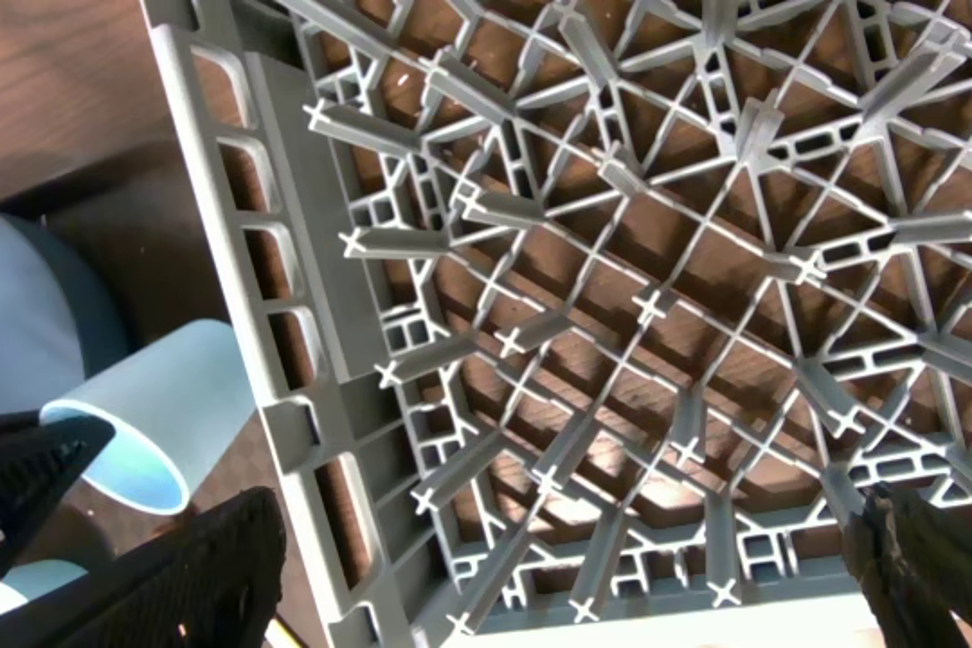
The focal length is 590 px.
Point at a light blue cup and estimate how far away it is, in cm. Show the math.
Pixel: (171, 396)
Endpoints: (127, 359), (200, 483)
Apparent size = √((200 − 127)² + (483 − 359)²) = 144 px
True size ≈ 7.4 cm
Depth = focal length × true size ÷ apparent size = 590 × 7.4 ÷ 144 = 30.3 cm
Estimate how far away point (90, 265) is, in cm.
37.5
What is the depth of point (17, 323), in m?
0.395
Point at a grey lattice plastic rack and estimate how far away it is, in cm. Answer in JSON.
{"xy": [443, 584], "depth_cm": 32.2}
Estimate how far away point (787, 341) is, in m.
0.274
